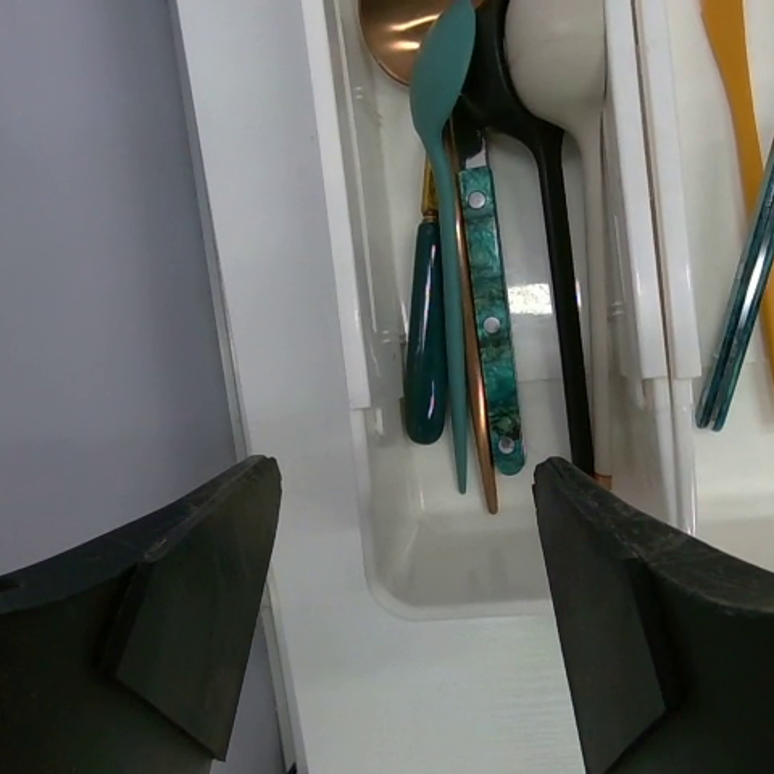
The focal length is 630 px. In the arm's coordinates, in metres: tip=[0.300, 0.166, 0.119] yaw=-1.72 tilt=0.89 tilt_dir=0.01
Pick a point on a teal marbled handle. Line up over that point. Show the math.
Teal marbled handle: at (476, 181)
Going straight down, the gripper lands at: (464, 434)
Gap right in the image ≈ 0.006 m
Gap up in the image ≈ 0.094 m
Image right, in the arm's axes = (cos(yaw), sin(yaw)) = (cos(-1.72), sin(-1.72)) = (-0.149, -0.989)
Image up, in the arm's axes = (-sin(yaw), cos(yaw)) = (0.989, -0.149)
Move = gap right × image right + gap up × image up = 0.006 × (-0.149, -0.989) + 0.094 × (0.989, -0.149) = (0.092, -0.020) m
Target = tip + move = (0.300, 0.166) + (0.092, -0.020) = (0.392, 0.146) m
Length of the move = √(0.092² + (-0.020)²) = 0.094 m
Lined up before the move (within 0.02 m)? 0.094 ≥ 0.02, so no
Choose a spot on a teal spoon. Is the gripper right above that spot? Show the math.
Teal spoon: at (447, 49)
Going straight down, the gripper lands at: (464, 434)
Gap right in the image ≈ 0.001 m
Gap up in the image ≈ 0.129 m
Image right, in the arm's axes = (cos(yaw), sin(yaw)) = (cos(-1.72), sin(-1.72)) = (-0.149, -0.989)
Image up, in the arm's axes = (-sin(yaw), cos(yaw)) = (0.989, -0.149)
Move = gap right × image right + gap up × image up = 0.001 × (-0.149, -0.989) + 0.129 × (0.989, -0.149) = (0.127, -0.020) m
Target = tip + move = (0.300, 0.166) + (0.127, -0.020) = (0.427, 0.146) m
Length of the move = √(0.127² + (-0.020)²) = 0.129 m
Lined up (within 0.02 m)? 0.129 ≥ 0.02, so no
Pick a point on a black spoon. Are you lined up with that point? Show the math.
Black spoon: at (491, 97)
Going straight down, the gripper lands at: (464, 434)
Gap right in the image ≈ 0.014 m
Gap up in the image ≈ 0.113 m
Image right, in the arm's axes = (cos(yaw), sin(yaw)) = (cos(-1.72), sin(-1.72)) = (-0.149, -0.989)
Image up, in the arm's axes = (-sin(yaw), cos(yaw)) = (0.989, -0.149)
Move = gap right × image right + gap up × image up = 0.014 × (-0.149, -0.989) + 0.113 × (0.989, -0.149) = (0.110, -0.031) m
Target = tip + move = (0.300, 0.166) + (0.110, -0.031) = (0.410, 0.135) m
Length of the move = √(0.110² + (-0.031)²) = 0.114 m
Lined up (within 0.02 m)? 0.114 ≥ 0.02, so no
